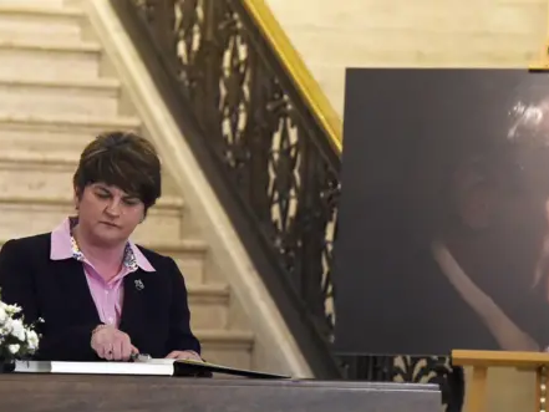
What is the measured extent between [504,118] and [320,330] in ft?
7.08

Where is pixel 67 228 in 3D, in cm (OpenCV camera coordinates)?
(-55, 6, 734)

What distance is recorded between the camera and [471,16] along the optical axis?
54.5 feet

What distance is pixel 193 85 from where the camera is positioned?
13861 millimetres

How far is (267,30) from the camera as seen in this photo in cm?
1250

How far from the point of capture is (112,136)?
22.9ft

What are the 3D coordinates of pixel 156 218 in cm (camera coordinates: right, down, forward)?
(-55, 6, 1299)

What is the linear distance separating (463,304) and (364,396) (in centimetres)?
413

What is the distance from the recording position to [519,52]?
54.4 ft

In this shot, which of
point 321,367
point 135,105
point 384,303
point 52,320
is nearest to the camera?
point 52,320

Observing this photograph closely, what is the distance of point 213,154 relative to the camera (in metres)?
13.2

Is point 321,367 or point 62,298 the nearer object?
point 62,298

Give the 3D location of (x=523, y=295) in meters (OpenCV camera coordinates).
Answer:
(0.83, 0.30, 9.26)

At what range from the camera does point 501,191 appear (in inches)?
371

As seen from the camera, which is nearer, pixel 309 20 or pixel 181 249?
pixel 181 249

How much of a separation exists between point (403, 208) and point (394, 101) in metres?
0.40

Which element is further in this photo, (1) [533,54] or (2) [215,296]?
(1) [533,54]

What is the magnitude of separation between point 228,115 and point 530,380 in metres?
3.34

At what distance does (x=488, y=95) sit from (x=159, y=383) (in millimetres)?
4656

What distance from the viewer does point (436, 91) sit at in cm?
955

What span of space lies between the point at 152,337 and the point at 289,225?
4752 millimetres

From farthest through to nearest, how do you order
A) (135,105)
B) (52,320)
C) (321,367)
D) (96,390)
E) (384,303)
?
(135,105), (321,367), (384,303), (52,320), (96,390)

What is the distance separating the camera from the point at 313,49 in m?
16.6
